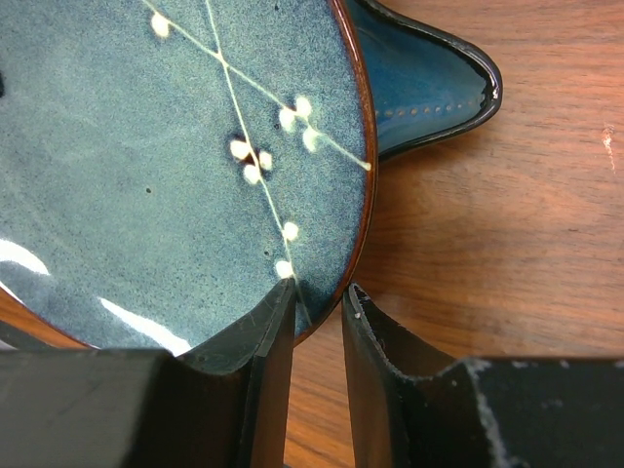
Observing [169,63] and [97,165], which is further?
[97,165]

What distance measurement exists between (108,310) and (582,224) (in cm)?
21.6

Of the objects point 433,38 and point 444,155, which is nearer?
point 433,38

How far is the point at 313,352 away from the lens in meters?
0.211

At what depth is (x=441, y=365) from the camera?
2.70 inches

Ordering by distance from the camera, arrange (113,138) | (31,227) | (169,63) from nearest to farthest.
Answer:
1. (169,63)
2. (113,138)
3. (31,227)

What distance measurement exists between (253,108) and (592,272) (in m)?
0.147

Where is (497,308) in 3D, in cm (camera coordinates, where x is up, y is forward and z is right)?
(-3.0, 16.9, 7.9)

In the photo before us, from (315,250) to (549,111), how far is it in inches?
4.37

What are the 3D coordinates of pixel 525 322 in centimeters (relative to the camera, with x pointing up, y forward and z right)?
(-3.6, 16.5, 8.9)

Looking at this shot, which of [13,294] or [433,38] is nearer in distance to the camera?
[433,38]

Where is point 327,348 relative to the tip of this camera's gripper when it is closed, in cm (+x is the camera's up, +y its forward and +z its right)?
(-4.1, 5.8, 0.5)

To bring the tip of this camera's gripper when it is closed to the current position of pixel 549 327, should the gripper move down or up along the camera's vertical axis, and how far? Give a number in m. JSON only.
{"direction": "down", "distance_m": 0.019}

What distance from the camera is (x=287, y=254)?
0.482 feet

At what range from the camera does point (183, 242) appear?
0.166 meters

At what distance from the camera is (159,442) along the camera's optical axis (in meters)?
0.036

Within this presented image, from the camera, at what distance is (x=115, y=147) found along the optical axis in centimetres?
16.0

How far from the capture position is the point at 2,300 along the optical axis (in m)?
0.327

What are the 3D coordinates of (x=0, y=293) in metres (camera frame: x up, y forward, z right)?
(-0.046, 0.325, -0.274)

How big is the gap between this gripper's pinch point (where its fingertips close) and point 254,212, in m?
0.037

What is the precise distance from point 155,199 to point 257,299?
0.062 meters

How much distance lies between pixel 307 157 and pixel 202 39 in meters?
0.053

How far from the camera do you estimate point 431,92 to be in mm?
148

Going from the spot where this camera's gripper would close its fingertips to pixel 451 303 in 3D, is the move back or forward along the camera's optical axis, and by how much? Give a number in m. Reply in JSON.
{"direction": "forward", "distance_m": 0.028}

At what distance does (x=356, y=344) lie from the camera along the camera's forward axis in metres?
0.093

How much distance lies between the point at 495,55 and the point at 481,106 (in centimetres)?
3.8

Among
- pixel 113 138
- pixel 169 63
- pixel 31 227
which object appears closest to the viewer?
pixel 169 63
